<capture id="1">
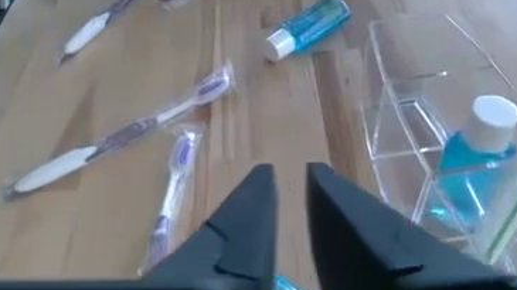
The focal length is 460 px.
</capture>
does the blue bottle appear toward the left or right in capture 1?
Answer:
Right.
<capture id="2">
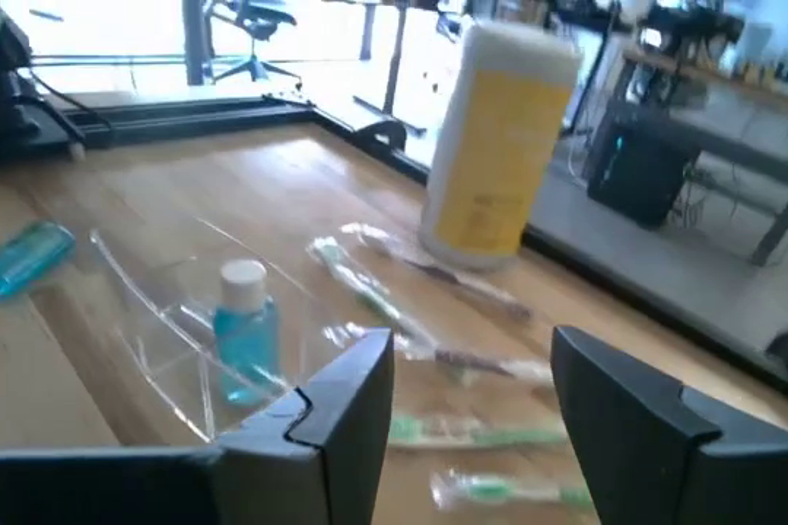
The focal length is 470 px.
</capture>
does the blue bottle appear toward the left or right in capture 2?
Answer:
Left.
